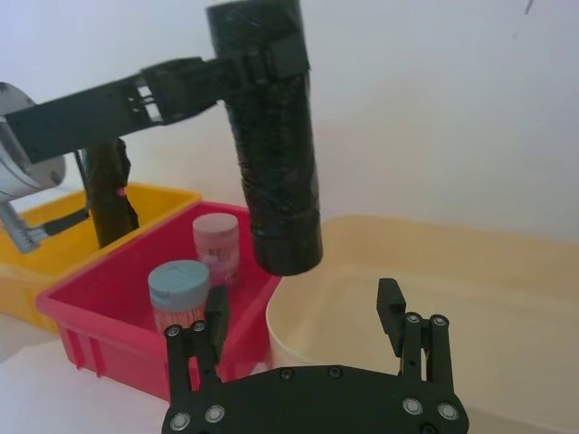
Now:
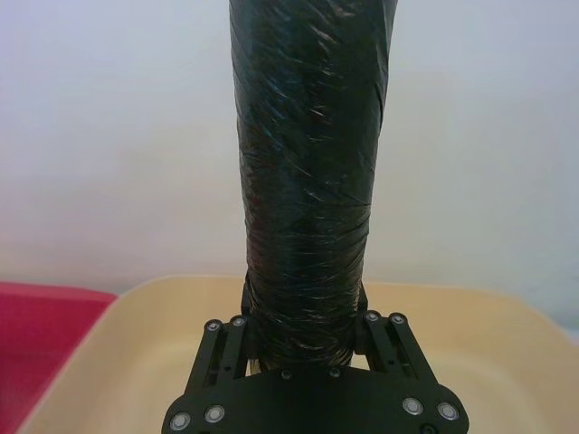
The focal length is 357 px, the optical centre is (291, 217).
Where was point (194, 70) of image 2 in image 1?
[386, 70]
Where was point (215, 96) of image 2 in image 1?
[398, 89]
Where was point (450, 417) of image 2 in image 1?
on the gripper
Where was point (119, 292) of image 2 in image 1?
hidden
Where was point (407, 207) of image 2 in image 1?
[550, 182]
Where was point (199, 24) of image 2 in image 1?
[395, 38]
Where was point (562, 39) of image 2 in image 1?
out of view
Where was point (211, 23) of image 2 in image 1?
[404, 37]
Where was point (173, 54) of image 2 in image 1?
[372, 60]
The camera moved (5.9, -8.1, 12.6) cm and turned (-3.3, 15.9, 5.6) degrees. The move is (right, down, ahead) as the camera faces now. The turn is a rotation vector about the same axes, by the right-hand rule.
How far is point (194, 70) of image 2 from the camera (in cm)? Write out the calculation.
In image 1: (386, 70)
Lens distortion: small
Without the rotation = (386, 70) rotated by (3.3, -15.9, -5.6) degrees = (270, 46)
Parallax in x = 270 - 194 = 76 px
Pixels from centre = 270 - 291 = -21 px
Depth = (focal length * move right - pixels from centre * move ahead) / parallax = (357 * 5.9 - (-21) * 12.6) / 76 = (2106.3 - (-264.6)) / 76 = 2370.9 / 76 = 31.2 cm
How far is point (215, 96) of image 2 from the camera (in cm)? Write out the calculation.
In image 1: (398, 89)
Lens distortion: small
Without the rotation = (398, 89) rotated by (3.3, -15.9, -5.6) degrees = (284, 66)
Parallax in x = 284 - 215 = 69 px
Pixels from centre = 284 - 291 = -7 px
Depth = (focal length * move right - pixels from centre * move ahead) / parallax = (357 * 5.9 - (-7) * 12.6) / 69 = (2106.3 - (-88.2)) / 69 = 2194.5 / 69 = 31.8 cm
